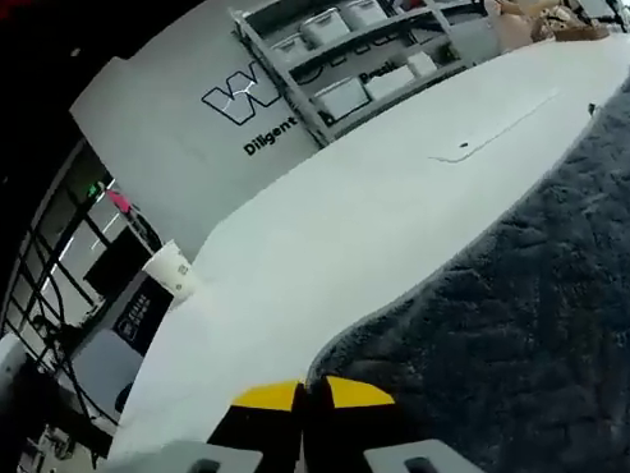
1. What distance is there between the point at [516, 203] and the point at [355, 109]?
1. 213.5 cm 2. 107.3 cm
1
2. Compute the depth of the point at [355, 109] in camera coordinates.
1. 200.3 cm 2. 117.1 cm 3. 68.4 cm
1
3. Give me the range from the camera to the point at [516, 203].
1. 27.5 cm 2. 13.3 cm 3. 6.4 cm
2
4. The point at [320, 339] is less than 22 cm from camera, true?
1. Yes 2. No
1
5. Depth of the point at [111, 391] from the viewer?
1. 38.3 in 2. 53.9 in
2
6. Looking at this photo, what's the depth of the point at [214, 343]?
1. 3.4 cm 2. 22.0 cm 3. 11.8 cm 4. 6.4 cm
2
